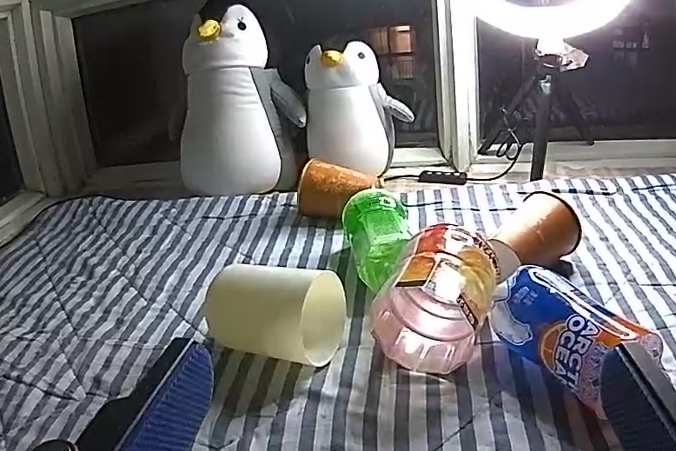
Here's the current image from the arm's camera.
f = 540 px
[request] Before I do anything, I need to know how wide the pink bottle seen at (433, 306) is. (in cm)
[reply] It measures about 7.5 cm.
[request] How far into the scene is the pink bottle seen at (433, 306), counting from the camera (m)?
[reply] Close to 0.360 m.
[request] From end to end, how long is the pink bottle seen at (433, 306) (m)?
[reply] 0.117 m end to end.
